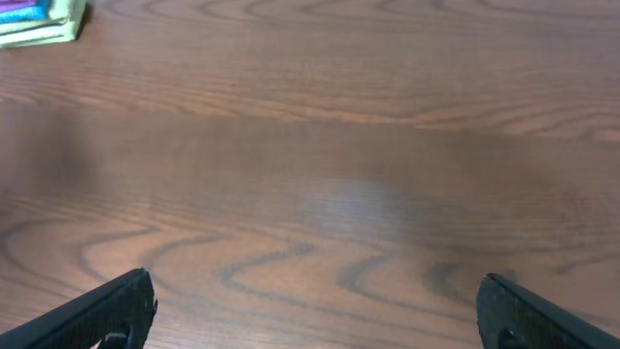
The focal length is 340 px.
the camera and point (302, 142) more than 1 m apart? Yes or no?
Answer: No
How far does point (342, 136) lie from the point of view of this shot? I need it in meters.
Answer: ~0.454 m
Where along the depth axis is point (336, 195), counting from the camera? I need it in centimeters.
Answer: ~41.4 cm
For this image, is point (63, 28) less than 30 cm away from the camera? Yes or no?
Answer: No
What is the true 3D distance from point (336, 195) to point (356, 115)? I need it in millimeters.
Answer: ~125 mm
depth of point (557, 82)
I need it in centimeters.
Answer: ~46.5 cm
